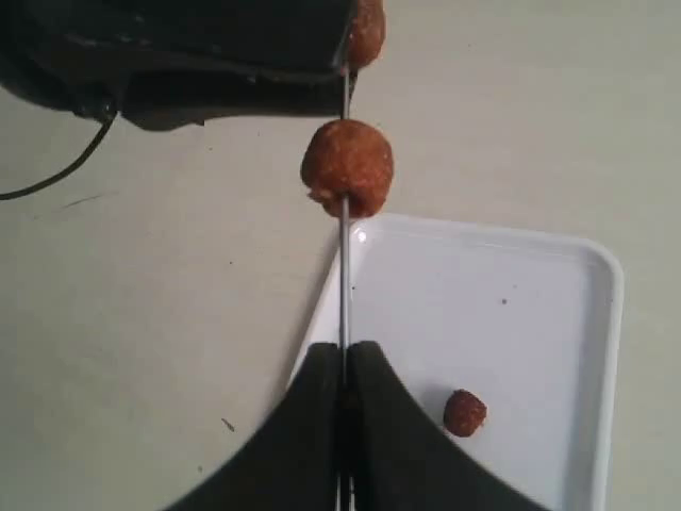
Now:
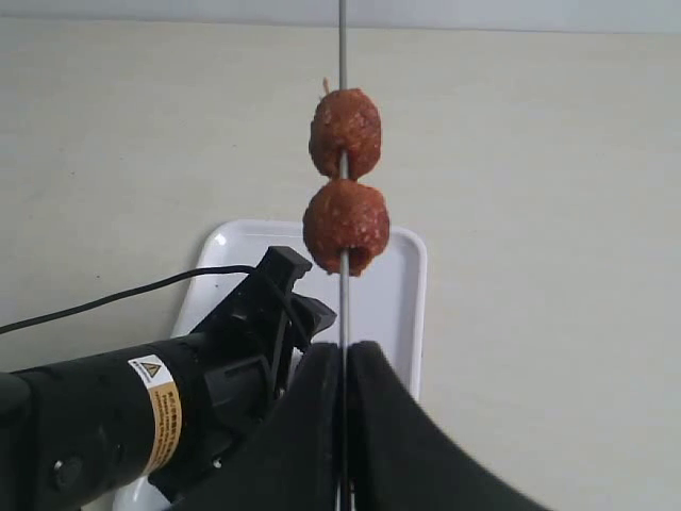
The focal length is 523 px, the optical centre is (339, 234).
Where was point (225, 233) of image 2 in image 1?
[364, 229]
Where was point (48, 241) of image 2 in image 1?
[184, 220]
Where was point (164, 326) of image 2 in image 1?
[295, 328]
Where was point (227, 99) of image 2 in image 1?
[373, 72]
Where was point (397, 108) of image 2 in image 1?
[583, 84]
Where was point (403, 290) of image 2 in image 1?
[588, 321]
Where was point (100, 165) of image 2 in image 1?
[237, 142]
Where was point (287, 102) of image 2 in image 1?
[443, 76]
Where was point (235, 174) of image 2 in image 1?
hidden
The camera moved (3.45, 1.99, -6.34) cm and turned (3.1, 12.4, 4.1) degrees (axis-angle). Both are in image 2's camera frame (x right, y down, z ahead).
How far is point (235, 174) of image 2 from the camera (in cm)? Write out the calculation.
Match in image 1: hidden, so can't triangulate
Depth ≈ 51.8 cm
